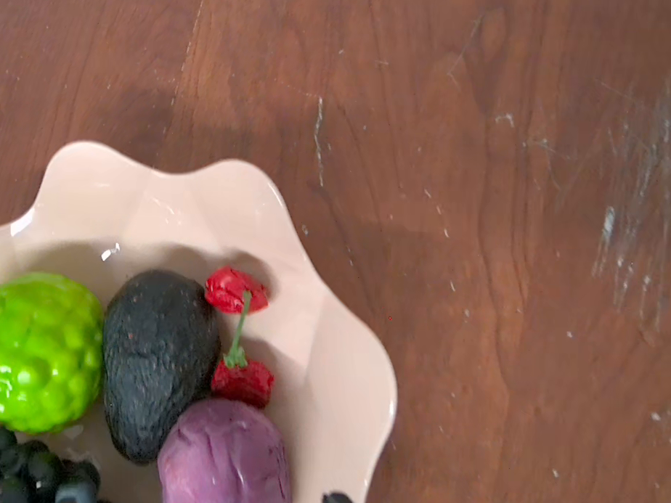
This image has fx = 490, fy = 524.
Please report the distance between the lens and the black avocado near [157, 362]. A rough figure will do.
21 cm
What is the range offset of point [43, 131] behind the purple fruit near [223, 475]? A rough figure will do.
12 cm
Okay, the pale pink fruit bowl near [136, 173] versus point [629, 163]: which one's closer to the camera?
the pale pink fruit bowl near [136, 173]
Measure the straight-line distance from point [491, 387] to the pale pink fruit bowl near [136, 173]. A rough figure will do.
20 cm
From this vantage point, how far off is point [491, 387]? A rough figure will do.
26 cm
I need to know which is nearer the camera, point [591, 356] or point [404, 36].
point [591, 356]
